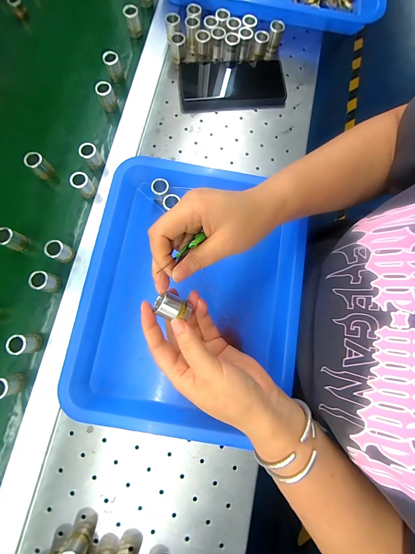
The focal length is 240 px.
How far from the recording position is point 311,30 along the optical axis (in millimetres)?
409

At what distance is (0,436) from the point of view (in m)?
0.288

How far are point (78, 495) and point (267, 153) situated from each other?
499 mm

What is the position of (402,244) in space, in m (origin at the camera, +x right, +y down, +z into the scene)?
(0.153, -0.025, 0.190)

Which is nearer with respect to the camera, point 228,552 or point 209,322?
point 209,322

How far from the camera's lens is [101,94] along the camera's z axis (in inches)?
13.66

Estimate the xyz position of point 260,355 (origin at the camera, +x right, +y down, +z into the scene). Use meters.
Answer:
(0.062, 0.092, 0.286)

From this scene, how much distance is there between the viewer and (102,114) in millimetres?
375

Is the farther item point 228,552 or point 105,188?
point 105,188

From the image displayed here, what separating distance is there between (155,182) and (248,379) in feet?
0.837

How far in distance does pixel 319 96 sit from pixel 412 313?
1.320 meters

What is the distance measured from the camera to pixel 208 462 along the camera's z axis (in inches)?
11.29

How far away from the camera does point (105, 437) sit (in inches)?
11.29

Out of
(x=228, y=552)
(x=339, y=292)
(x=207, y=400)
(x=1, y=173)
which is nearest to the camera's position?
(x=207, y=400)

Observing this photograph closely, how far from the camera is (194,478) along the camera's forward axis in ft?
0.931

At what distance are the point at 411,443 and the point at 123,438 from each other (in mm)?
279

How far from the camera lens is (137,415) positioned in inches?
10.60

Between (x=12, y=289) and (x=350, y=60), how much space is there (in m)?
1.735

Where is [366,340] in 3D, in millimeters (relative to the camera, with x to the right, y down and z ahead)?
(130, 52, 199)

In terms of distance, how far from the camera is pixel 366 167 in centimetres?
25.6

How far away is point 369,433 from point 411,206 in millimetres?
179

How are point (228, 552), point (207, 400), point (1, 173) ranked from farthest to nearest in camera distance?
point (1, 173) > point (228, 552) > point (207, 400)
